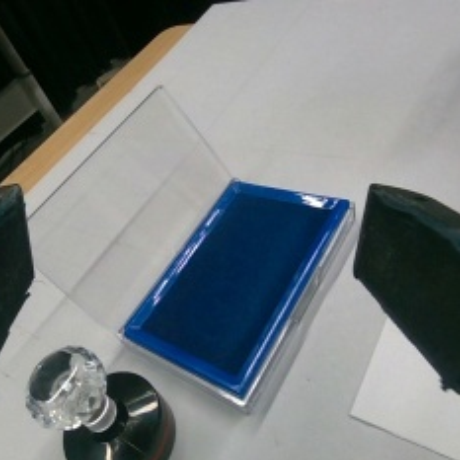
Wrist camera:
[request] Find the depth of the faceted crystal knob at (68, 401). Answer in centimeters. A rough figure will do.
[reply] 17
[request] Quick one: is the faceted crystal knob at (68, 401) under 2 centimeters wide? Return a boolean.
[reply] false
